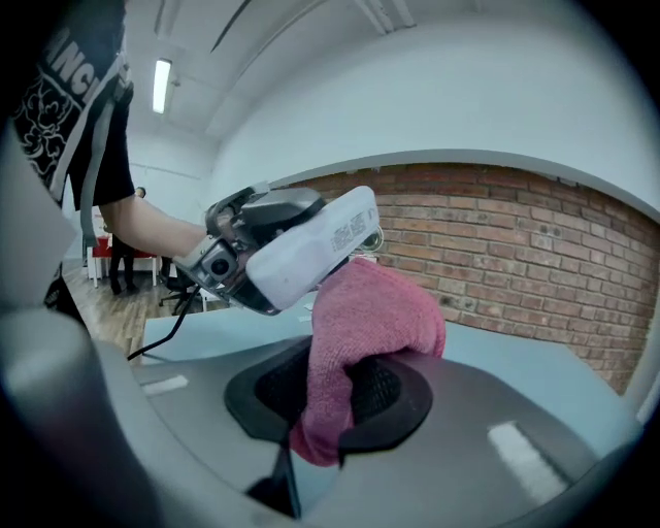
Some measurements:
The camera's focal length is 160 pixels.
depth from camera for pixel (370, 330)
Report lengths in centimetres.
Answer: Approx. 7.8 centimetres.
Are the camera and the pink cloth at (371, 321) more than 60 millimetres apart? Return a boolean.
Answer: True
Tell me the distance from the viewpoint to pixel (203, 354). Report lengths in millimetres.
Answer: Approx. 232 millimetres.
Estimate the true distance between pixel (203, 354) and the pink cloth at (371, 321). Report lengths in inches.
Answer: Approx. 14.0 inches.
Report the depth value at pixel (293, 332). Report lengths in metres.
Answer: Approx. 0.388 metres.
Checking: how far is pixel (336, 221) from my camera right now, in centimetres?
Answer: Approx. 11.6 centimetres.
